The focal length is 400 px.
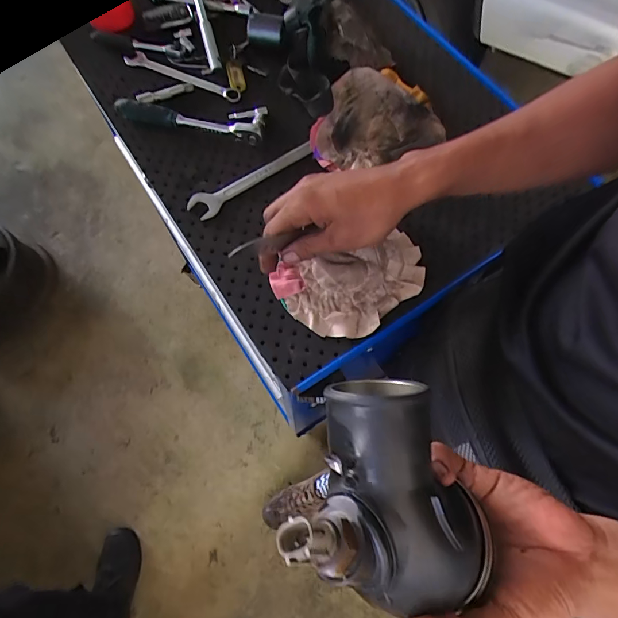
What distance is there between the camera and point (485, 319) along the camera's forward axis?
0.368 metres

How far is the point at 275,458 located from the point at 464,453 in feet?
3.202

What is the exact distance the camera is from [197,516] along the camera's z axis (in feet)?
4.004

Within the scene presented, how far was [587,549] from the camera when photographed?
0.239 m

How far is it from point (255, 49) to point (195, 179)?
232 mm

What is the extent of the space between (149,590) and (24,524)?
1.612 ft

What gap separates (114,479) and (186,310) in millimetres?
604

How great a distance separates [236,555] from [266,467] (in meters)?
0.258

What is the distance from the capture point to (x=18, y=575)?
49.17 inches

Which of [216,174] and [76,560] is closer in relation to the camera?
[216,174]

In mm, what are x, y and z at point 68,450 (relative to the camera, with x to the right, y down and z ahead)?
(-801, 472, 1317)

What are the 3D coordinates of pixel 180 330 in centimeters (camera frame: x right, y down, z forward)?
(-47.0, 7.9, 144.7)

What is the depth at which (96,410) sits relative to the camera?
1.321 m

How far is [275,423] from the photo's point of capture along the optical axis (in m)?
1.272

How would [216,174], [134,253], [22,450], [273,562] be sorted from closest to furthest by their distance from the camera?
[216,174], [273,562], [22,450], [134,253]

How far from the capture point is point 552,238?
1.186ft

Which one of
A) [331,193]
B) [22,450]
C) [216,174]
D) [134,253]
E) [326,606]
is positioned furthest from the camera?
[134,253]

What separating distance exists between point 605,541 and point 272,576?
1182mm

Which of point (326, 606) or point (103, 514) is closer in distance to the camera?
point (326, 606)

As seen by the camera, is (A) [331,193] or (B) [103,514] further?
(B) [103,514]

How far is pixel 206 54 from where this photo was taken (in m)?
0.537

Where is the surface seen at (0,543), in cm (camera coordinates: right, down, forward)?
(-97.1, 73.8, 124.3)

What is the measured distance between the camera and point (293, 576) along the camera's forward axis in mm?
1189
